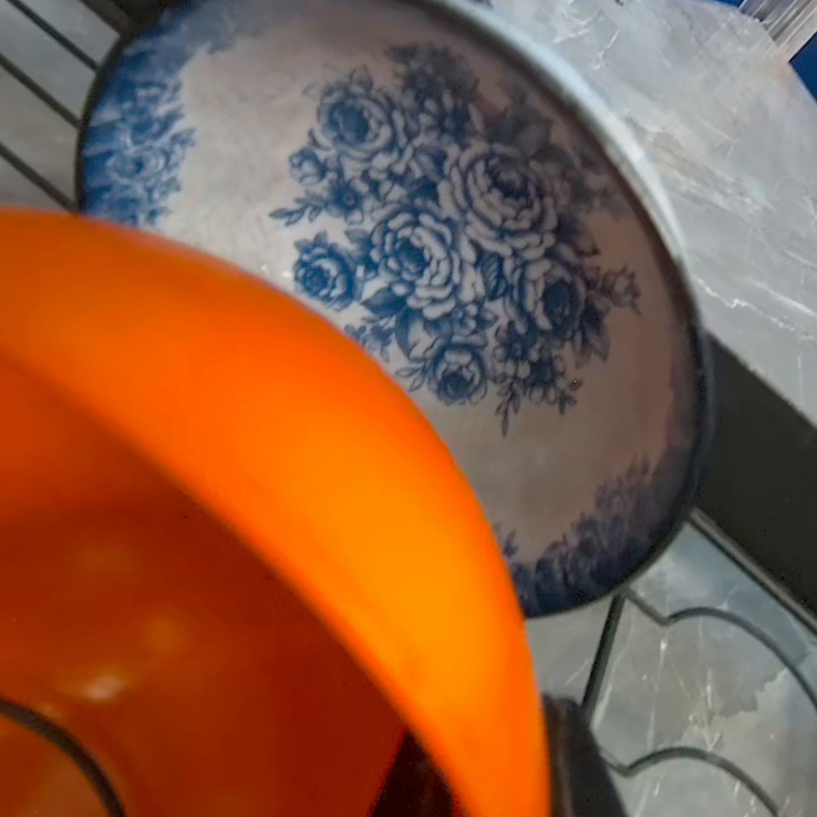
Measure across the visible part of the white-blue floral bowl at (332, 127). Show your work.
True size ≈ 10.2 cm
Opposite edges: (177, 4), (696, 474)
Apparent size = √((696 - 177)² + (474 - 4)²) = 700 px
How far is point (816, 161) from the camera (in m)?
0.451
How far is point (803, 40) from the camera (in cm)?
57.8
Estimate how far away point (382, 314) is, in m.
0.178
